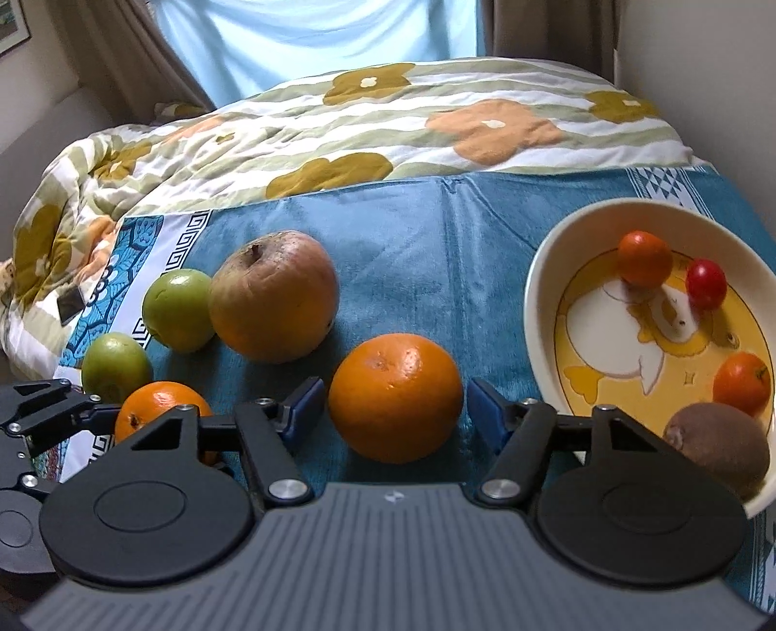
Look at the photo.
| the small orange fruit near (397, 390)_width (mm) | 54 |
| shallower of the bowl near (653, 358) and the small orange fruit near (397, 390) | small orange fruit |
